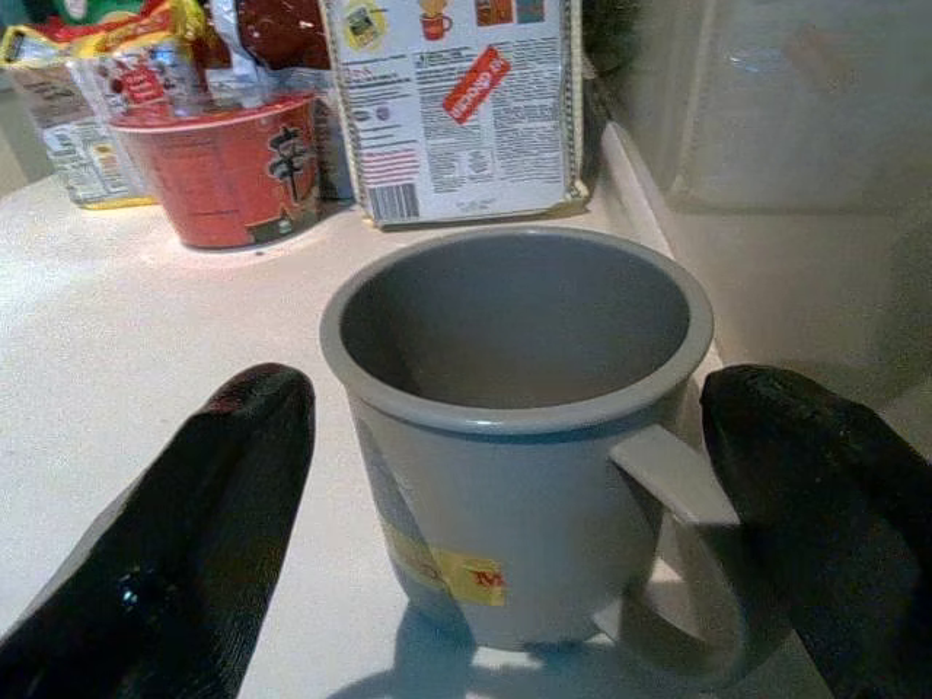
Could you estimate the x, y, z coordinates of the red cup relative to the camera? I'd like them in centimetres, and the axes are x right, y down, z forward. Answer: [-13.8, -9.8, 34.6]
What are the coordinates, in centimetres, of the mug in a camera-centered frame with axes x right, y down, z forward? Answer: [0.8, 2.1, 10.2]
